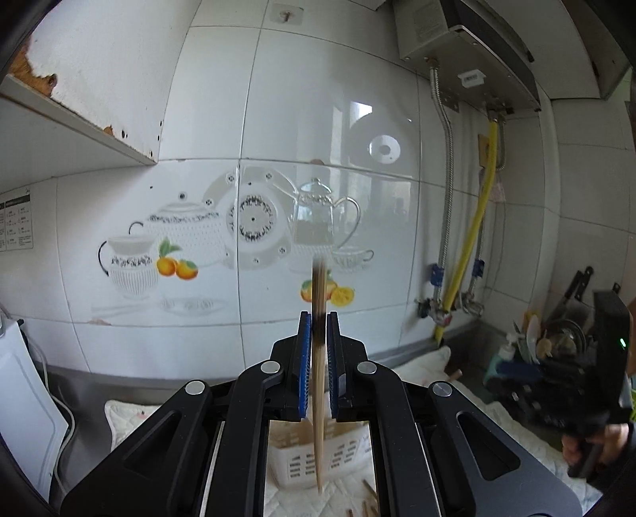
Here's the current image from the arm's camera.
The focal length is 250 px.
sensor-to-surface at column 262, row 195 distance (m): 0.339
viewer distance to the surface at column 448, row 175 (m): 0.398
the surface at column 413, row 231 depth (m): 0.454
measured depth of the surface at column 265, row 138 (m): 0.321
farther from camera (the surface at column 358, row 181 vs the surface at column 524, row 232): surface at column 524, row 232
the surface at column 293, row 156 depth estimate (m): 0.342
distance from the surface at column 448, row 175 to the surface at column 413, row 231 (m): 0.131
true distance the surface at column 358, row 181 to the surface at column 265, row 138 (m): 0.166
